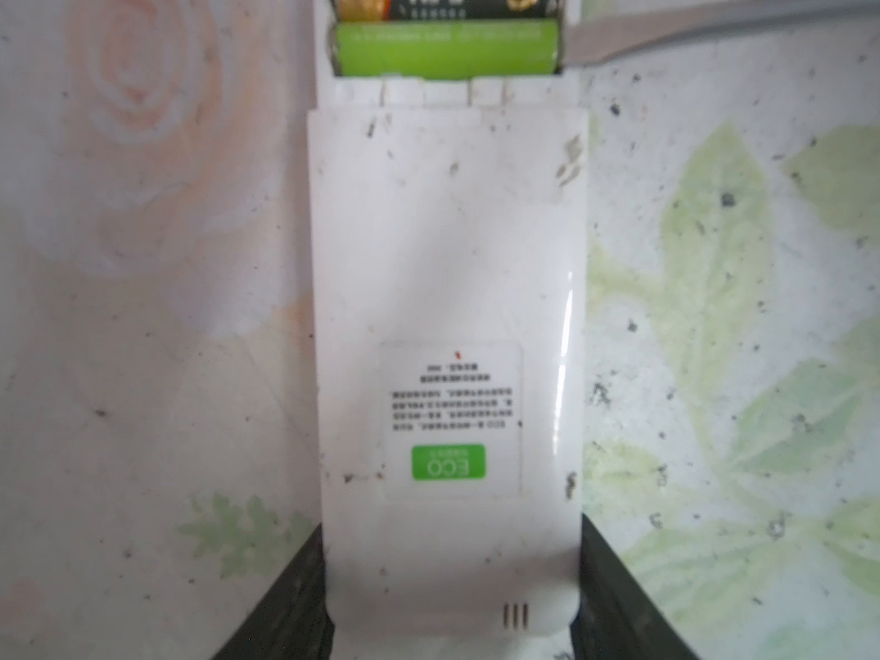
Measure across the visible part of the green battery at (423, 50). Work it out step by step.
Real size ≈ 4.8 cm
Endpoints: (335, 52), (559, 48)
Size in the image = √((559 − 335)² + (52 − 48)²) = 224 px
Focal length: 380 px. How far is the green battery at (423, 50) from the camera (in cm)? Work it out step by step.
Distance from the camera = focal length × real size / size in the image = 380 × 4.8 / 224 = 8.1 cm
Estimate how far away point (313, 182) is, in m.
0.080
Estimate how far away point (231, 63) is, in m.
0.086
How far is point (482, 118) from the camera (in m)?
0.079
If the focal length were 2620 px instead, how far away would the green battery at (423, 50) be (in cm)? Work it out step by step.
Distance from the camera = focal length × real size / size in the image = 2620 × 4.8 / 224 = 56.1 cm
